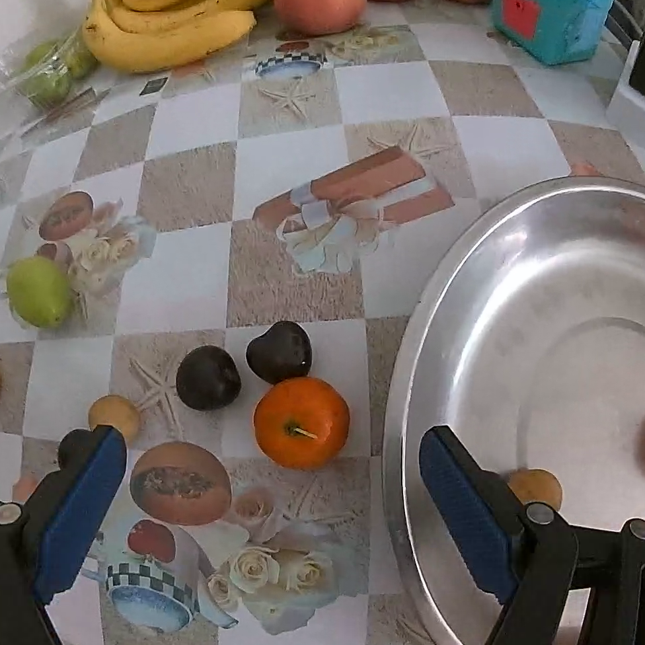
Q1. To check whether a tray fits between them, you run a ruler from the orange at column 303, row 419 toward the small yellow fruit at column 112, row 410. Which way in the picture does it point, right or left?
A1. left

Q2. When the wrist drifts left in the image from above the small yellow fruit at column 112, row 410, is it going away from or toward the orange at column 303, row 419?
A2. away from

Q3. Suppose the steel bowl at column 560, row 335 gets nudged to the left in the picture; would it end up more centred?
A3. yes

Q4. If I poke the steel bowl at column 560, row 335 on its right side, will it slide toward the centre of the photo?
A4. yes

